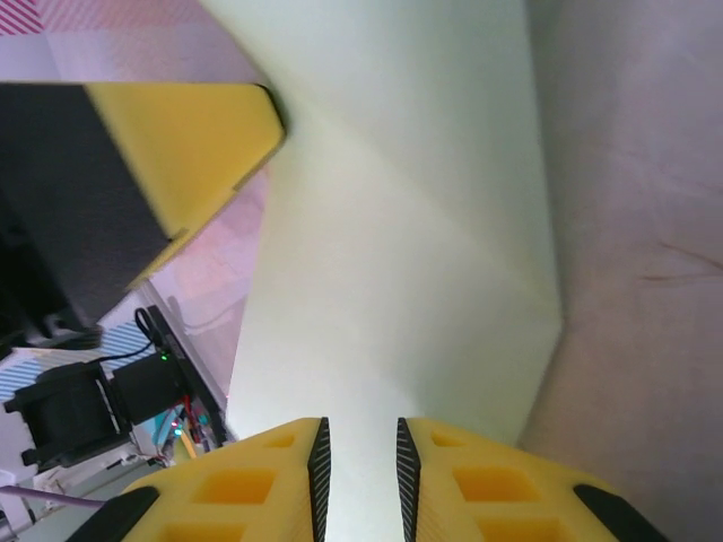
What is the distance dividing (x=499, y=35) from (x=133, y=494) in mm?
81

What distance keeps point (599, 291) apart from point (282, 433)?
5.8 cm

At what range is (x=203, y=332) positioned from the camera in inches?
12.71

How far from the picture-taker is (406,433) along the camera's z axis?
0.083 m

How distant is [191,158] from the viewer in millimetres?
99

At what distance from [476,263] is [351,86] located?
4.4cm

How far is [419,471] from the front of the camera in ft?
0.226

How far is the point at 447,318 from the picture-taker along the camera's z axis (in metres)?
0.089

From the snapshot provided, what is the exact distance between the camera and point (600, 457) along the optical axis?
0.071 m

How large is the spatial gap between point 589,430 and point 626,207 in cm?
3.8

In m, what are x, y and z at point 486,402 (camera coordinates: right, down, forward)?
(0.026, 0.026, 0.088)

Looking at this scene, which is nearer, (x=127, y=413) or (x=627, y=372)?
(x=627, y=372)

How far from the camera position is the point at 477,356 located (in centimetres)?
8.6

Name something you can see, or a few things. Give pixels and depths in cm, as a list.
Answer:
- sheet [417,226]: 8.7 cm

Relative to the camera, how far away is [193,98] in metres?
0.099

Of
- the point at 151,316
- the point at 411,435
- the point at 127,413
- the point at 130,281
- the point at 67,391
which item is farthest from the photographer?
the point at 151,316

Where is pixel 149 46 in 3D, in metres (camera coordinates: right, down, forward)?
(-0.090, -0.098, 0.192)
